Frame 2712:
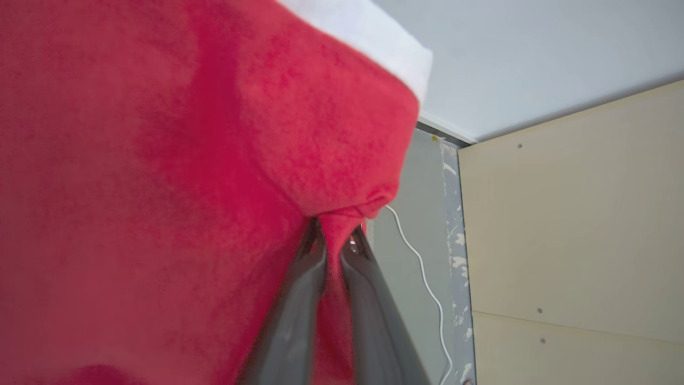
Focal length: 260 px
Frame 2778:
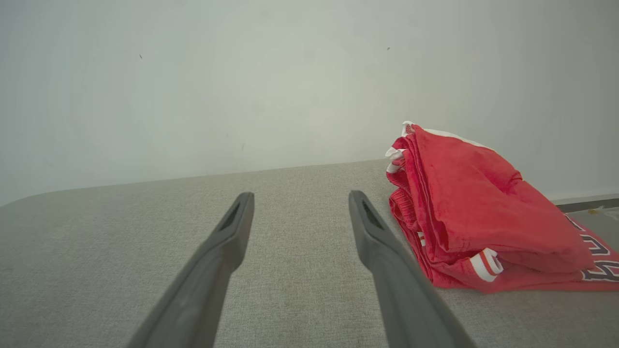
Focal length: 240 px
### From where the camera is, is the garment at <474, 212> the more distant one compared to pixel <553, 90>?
no

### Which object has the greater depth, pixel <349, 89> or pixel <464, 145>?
pixel <349, 89>

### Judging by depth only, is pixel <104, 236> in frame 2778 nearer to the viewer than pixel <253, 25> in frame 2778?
yes

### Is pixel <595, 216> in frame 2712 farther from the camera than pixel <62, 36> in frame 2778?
yes

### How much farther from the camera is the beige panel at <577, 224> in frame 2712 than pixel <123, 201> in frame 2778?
24.3 cm

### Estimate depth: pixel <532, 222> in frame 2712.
around 73.1 cm

